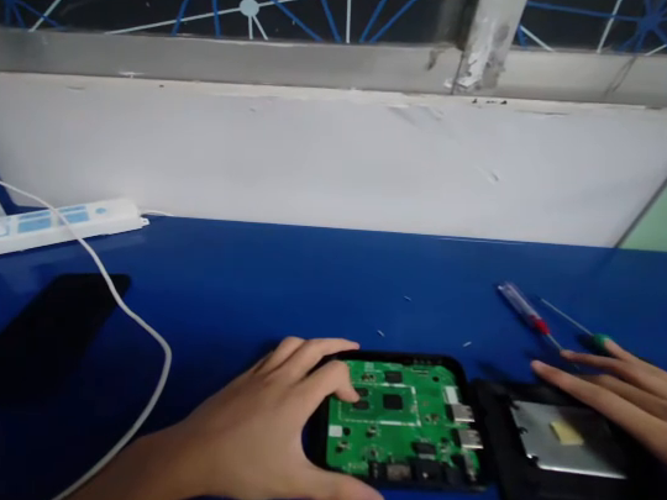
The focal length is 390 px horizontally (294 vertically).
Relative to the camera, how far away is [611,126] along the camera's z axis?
17.29 inches

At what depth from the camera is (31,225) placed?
1.567 feet

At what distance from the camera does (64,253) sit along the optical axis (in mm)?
513

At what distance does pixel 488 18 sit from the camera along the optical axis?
1.301ft

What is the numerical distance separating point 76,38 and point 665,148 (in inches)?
30.02

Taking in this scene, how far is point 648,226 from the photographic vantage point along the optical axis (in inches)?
20.84

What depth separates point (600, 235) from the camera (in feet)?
1.833

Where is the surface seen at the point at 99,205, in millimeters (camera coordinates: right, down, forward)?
(-326, -83, 520)

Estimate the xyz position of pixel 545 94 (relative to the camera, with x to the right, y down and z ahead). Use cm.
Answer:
(29.0, -28.0, 50.1)

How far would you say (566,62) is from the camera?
1.536 feet

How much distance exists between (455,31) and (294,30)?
0.634 feet

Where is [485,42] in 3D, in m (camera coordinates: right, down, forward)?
(0.180, -0.323, 0.418)

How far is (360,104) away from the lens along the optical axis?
42.0 cm

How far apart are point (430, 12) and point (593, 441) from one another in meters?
0.562

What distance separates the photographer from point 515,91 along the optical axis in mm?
501

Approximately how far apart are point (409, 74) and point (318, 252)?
1.124ft

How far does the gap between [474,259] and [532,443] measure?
365 millimetres

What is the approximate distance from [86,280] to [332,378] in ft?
0.943
